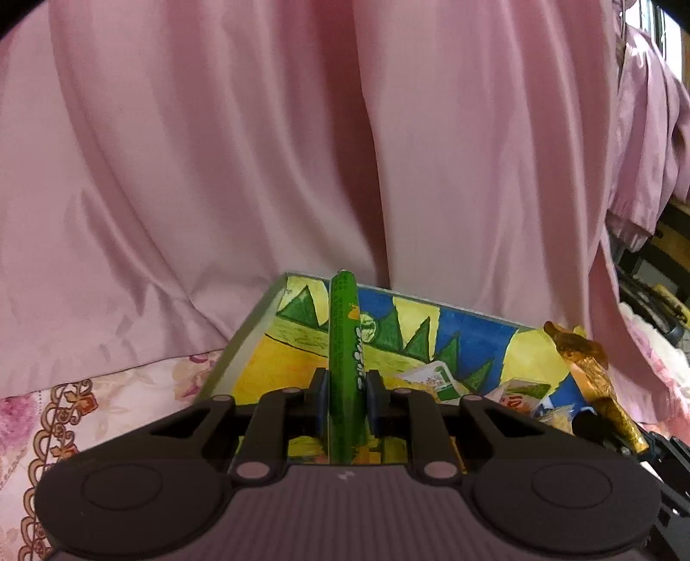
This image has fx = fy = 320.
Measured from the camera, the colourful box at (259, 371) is 0.264 metres away.
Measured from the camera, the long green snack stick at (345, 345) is 0.157 metres away.
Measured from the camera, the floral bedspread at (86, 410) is 0.179 metres away.
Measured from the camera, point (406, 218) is 0.287 metres away.
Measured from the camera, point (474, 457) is 0.074 metres away.
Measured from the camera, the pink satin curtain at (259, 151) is 0.262 metres away.
